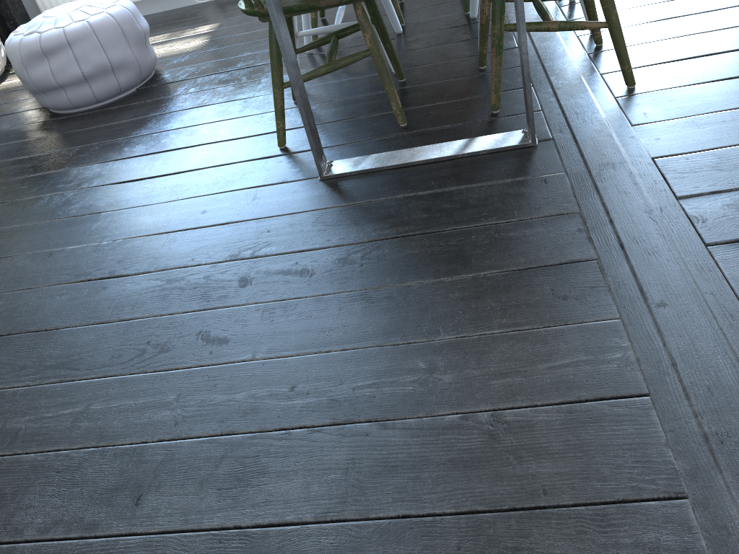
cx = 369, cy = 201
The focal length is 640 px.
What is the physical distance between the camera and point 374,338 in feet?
4.14

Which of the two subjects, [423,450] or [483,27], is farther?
[483,27]

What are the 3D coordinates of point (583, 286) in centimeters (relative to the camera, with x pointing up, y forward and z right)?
(-17, 126, 42)

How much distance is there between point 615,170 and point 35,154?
2.14 meters

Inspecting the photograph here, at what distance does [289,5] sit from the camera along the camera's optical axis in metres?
1.79

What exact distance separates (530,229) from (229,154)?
1.09m

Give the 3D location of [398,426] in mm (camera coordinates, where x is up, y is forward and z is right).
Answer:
(-383, 1079, 48)

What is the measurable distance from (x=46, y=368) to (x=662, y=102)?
5.59ft

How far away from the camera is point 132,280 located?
5.32 ft

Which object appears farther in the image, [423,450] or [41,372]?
[41,372]

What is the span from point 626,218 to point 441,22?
159 centimetres

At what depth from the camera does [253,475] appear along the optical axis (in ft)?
3.49

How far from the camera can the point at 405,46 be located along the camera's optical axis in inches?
102

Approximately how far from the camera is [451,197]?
1614 mm

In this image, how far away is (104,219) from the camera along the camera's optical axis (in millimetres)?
1928

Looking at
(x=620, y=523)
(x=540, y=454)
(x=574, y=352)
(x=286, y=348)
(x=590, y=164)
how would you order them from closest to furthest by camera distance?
(x=620, y=523) → (x=540, y=454) → (x=574, y=352) → (x=286, y=348) → (x=590, y=164)

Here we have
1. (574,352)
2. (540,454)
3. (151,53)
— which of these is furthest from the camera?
(151,53)

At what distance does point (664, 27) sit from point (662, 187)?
38.7 inches

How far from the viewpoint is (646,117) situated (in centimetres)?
172

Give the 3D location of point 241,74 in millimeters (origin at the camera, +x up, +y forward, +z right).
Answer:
(546, 2738, -552)

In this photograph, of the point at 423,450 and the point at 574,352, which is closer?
the point at 423,450

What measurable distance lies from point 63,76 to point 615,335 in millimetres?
2443

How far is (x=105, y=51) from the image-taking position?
2.70m
